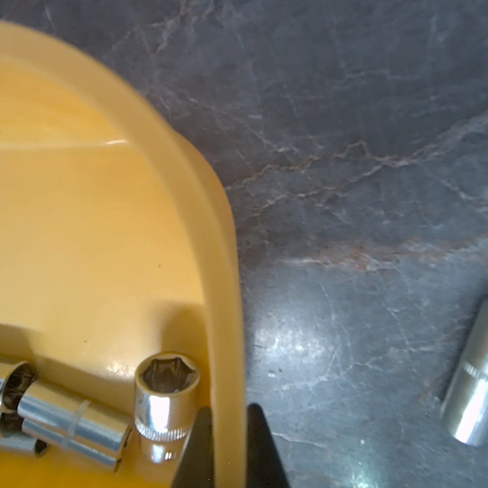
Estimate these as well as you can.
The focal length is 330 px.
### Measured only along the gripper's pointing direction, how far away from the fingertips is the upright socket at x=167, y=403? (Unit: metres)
0.016 m

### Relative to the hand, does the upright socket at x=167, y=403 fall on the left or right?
Left

